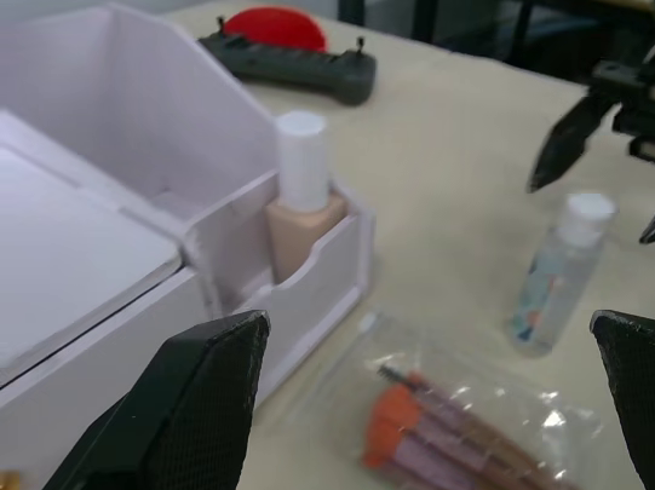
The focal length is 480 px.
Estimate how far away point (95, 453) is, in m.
0.06
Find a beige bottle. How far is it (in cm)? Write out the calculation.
Location: (305, 211)
Edge pixels: (293, 111), (311, 246)
Apparent span = √((311 - 293)² + (246 - 111)²) = 136 px
Real span ≈ 6.6 cm
Depth = focal length × real span / apparent span = 480 × 6.6 / 136 = 23.3 cm
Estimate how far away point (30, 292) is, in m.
0.13
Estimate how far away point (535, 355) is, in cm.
28.5
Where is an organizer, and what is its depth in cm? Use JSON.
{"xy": [111, 81], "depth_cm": 28.3}
